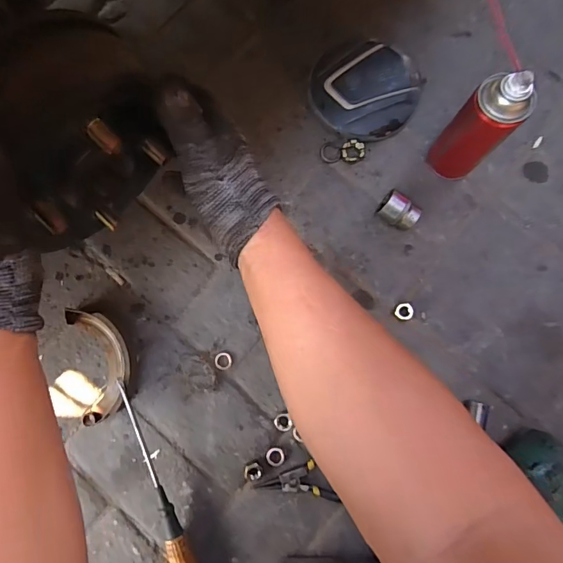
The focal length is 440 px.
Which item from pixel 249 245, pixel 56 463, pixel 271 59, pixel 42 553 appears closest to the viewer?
pixel 42 553

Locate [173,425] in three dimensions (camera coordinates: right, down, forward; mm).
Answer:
(-136, 176, 544)

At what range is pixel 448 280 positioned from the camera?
59.7cm

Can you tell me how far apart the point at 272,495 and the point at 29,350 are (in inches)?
15.07

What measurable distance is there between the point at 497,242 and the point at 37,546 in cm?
58.9

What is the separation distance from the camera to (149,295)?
0.56m

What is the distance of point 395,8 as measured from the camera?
0.64 meters

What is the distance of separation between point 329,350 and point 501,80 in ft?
1.19

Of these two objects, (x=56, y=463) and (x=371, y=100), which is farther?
(x=371, y=100)

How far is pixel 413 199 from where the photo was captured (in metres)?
0.61

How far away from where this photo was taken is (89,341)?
0.55 metres

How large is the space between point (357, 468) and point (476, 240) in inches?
16.76

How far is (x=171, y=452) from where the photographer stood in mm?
539

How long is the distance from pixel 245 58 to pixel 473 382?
533 mm

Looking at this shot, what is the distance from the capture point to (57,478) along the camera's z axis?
248 mm

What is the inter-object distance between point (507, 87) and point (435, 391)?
34.5 centimetres

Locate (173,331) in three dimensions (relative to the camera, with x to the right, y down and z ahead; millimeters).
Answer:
(-140, 63, 561)

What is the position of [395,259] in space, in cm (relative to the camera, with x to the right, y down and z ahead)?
(14.3, -3.1, 59.6)

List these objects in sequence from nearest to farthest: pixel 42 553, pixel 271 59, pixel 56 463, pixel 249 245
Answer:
pixel 42 553
pixel 56 463
pixel 249 245
pixel 271 59

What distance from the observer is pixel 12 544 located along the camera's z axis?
219 mm

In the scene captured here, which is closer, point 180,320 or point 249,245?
point 249,245

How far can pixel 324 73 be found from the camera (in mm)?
600

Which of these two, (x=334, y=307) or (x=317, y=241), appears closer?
(x=334, y=307)
